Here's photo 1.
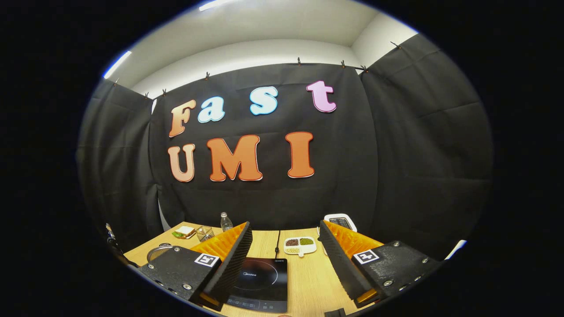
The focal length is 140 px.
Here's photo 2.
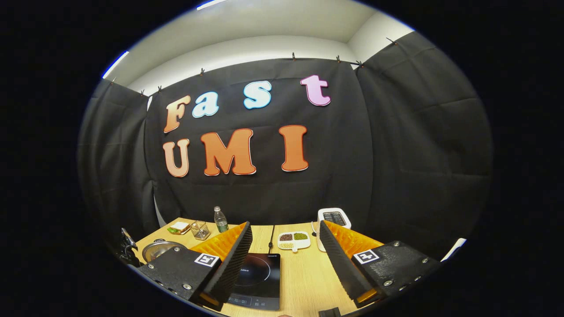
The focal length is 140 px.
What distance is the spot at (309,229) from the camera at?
66.2 centimeters

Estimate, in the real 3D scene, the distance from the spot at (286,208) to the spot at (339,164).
43.9 centimeters

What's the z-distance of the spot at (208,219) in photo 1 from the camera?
80.9 centimeters

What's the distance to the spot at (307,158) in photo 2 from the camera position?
81.2 centimeters

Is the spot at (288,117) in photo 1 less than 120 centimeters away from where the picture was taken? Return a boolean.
true

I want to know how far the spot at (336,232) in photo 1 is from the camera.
11.5 centimeters

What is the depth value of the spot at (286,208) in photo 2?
81.5 centimeters

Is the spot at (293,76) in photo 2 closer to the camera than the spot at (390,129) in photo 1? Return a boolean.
false

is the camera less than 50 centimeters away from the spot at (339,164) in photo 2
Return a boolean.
false

